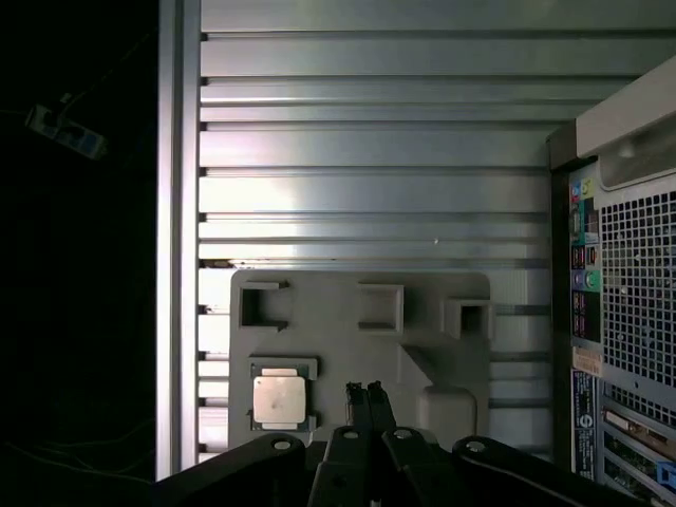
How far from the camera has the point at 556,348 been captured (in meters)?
0.34

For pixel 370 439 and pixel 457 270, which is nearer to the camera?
pixel 370 439

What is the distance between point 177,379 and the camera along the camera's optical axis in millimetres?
363

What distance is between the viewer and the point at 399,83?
35.9 cm

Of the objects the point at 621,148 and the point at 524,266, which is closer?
the point at 621,148

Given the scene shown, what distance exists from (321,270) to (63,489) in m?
1.32

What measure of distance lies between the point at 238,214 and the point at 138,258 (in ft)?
3.14

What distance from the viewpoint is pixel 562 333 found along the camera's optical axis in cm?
33.6

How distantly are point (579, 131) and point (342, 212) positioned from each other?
0.614 ft

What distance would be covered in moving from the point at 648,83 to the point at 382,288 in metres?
0.20

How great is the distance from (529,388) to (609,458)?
0.238ft

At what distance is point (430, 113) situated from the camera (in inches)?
14.08

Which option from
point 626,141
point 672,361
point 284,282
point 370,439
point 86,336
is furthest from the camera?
point 86,336

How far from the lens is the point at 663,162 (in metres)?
0.24

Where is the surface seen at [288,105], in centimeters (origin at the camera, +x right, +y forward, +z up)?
(-4.1, 36.2, 13.6)

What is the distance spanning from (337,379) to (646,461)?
0.22m

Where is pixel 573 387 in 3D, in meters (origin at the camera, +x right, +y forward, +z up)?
(0.191, 0.335, -0.101)

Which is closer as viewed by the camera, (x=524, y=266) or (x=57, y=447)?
(x=524, y=266)

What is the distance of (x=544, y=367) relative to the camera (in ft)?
1.16

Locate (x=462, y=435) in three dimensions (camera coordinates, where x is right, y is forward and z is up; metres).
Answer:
(0.064, 0.210, -0.088)

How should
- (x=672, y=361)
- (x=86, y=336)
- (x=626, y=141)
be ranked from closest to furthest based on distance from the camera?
(x=672, y=361)
(x=626, y=141)
(x=86, y=336)

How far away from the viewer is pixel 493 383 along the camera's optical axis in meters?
0.35

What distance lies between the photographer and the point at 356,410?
0.457 ft
